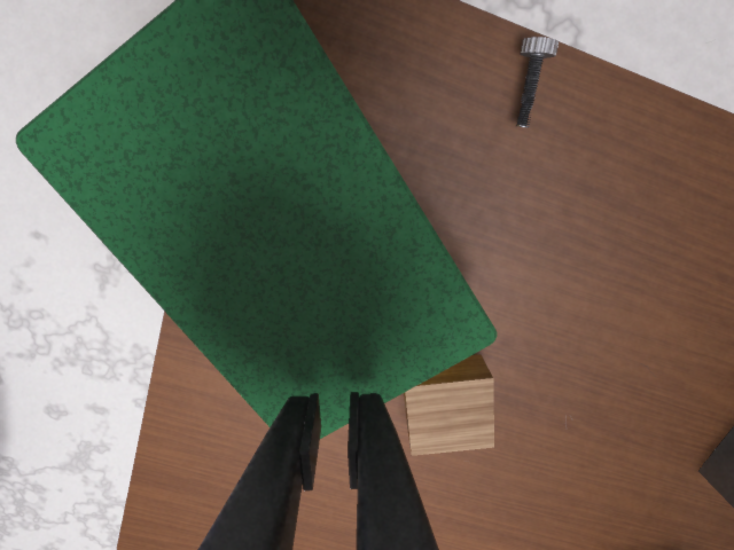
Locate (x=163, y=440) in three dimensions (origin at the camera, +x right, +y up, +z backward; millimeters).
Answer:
(-80, -65, -167)

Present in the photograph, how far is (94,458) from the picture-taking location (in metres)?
0.171

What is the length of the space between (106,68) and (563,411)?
0.181m

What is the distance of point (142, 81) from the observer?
94 millimetres

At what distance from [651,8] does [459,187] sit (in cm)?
7.1

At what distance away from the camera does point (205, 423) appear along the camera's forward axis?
0.541 ft

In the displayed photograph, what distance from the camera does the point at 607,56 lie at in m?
0.124

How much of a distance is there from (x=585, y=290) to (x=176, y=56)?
5.54 inches

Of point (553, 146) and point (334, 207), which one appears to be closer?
point (334, 207)

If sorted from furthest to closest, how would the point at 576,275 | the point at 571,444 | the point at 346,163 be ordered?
the point at 571,444 → the point at 576,275 → the point at 346,163

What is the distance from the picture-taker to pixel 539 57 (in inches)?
4.62

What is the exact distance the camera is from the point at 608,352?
0.157m

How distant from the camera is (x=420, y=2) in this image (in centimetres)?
11.8

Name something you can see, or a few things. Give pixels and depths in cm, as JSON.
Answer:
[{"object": "sponge", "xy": [258, 209], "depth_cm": 10.4}, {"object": "block", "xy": [452, 409], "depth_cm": 14.5}, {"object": "bolt", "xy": [531, 78], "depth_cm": 11.9}]

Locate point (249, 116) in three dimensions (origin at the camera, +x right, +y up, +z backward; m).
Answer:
(-0.027, 0.036, -0.097)

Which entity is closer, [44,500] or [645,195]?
[645,195]

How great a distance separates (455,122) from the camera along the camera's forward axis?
0.129m

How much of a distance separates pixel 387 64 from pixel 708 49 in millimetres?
94
